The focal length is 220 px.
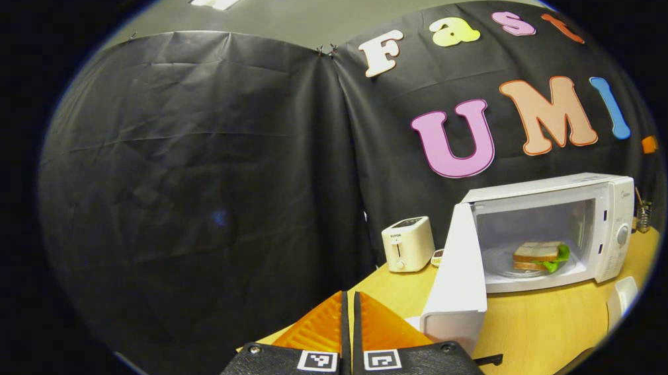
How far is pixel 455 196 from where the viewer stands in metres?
0.665

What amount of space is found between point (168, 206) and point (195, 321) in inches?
13.63

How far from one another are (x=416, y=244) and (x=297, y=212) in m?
0.383

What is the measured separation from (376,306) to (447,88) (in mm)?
808

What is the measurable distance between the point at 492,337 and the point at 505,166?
0.566 metres

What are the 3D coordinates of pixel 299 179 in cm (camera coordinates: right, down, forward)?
(-11.7, -3.2, 70.8)

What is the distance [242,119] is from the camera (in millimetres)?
604

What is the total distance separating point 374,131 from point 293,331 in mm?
908

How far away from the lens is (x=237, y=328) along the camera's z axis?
422mm

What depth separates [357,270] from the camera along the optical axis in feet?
2.616

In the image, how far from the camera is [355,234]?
0.837m

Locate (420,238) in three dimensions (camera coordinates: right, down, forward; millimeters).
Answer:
(258, 171, 574)

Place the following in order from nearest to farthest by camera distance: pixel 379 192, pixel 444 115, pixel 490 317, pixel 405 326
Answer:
pixel 405 326
pixel 490 317
pixel 444 115
pixel 379 192

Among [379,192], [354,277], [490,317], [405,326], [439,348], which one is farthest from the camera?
[379,192]

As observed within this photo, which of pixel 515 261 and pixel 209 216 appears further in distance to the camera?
pixel 209 216

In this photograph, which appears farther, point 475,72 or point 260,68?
point 260,68

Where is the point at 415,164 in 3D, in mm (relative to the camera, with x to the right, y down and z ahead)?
(313, -105, 778)

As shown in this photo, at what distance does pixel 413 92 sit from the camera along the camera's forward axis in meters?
0.725

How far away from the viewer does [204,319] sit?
0.373 meters

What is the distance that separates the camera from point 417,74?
2.296ft

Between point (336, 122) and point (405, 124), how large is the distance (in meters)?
0.303

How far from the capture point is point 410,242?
1.826 feet

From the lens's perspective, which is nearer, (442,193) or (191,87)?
(191,87)
